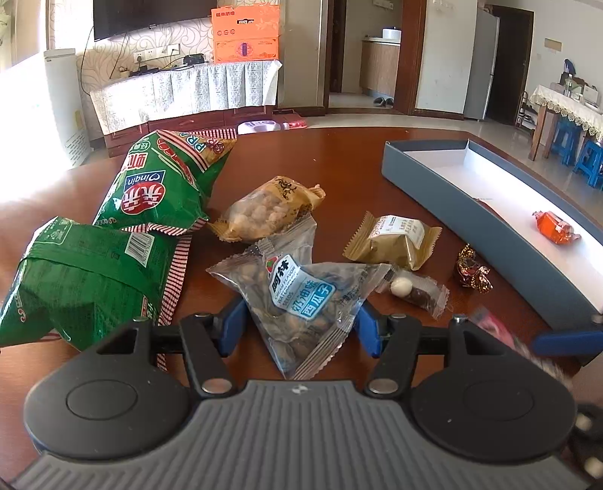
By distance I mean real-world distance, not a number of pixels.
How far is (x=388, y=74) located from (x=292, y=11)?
1.579m

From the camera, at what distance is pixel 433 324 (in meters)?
0.160

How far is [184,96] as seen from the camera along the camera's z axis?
4.853 ft

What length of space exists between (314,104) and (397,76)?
4.181 ft

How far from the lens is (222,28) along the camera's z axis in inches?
50.76

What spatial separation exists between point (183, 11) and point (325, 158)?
195.2 cm

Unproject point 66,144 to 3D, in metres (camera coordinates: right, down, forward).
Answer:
(-1.471, -0.563, 1.237)

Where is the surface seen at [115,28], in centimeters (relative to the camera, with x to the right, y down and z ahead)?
(-130.1, -144.0, 122.5)

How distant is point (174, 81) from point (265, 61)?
571mm

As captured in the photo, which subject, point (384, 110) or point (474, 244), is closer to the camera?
point (474, 244)

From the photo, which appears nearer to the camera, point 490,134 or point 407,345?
point 407,345

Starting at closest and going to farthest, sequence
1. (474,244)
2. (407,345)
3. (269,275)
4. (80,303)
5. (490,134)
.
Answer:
1. (407,345)
2. (80,303)
3. (269,275)
4. (474,244)
5. (490,134)

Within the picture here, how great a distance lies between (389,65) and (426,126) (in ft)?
3.494

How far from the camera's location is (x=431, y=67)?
226.4cm

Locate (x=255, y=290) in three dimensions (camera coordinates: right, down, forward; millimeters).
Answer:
(-25, 30, 149)

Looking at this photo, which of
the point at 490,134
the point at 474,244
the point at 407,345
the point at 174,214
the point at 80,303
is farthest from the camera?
the point at 490,134

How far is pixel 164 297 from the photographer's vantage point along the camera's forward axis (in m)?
0.164

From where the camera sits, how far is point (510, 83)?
303.3 cm

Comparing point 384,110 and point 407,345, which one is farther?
point 384,110

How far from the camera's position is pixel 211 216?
0.248m

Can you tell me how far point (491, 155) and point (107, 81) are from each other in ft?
7.614

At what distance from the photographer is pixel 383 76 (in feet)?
9.432

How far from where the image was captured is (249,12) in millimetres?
1244
